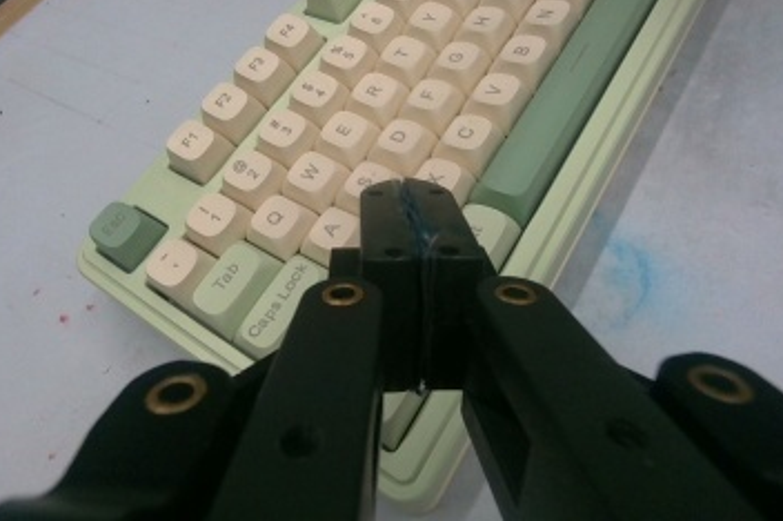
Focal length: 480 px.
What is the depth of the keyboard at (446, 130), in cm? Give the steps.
Physical span ≈ 19.7 cm
Opposite edges: (88, 231), (664, 70)
Span in the image = √((664 − 88)² + (231 − 70)²) = 598 px
Distance = focal length × physical span ÷ span in the image = 480 × 19.7 ÷ 598 = 15.8 cm
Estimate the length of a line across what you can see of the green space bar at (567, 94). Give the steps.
Physical span ≈ 1.7 cm
Opposite edges: (544, 81), (590, 108)
Span in the image = √((590 − 544)² + (108 − 81)²) = 53 px
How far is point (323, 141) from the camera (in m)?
0.159
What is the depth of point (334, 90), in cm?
16.7
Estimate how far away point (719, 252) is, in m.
0.142
